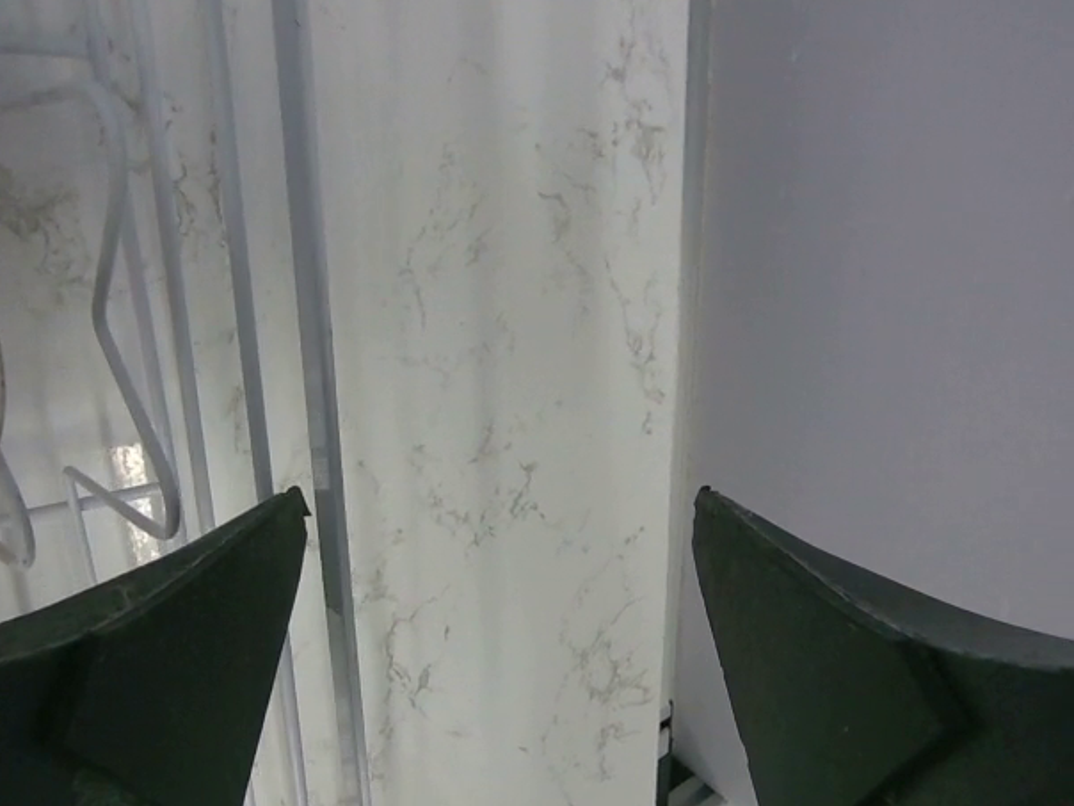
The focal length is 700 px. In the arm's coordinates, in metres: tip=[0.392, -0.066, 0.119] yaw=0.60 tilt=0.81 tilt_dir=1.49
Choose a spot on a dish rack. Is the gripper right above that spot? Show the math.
Dish rack: pixel (153, 500)
Where the gripper would land: (320, 406)
Offset right in the picture ≈ -0.055 m
Offset up in the picture ≈ -0.022 m
Picture right, in the arm's axes = (cos(yaw), sin(yaw)) = (cos(0.60), sin(0.60)) = (0.825, 0.565)
Picture up, in the arm's axes = (-sin(yaw), cos(yaw)) = (-0.565, 0.825)
Move = offset right × picture right + offset up × picture up = -0.055 × (0.825, 0.565) + (-0.022) × (-0.565, 0.825) = (-0.033, -0.049) m
New position = tip + move = (0.392, -0.066) + (-0.033, -0.049) = (0.359, -0.115) m
Distance to move = √((-0.033)² + (-0.049)²) = 0.059 m
Lined up (within 0.02 m)? 0.059 ≥ 0.02, so no
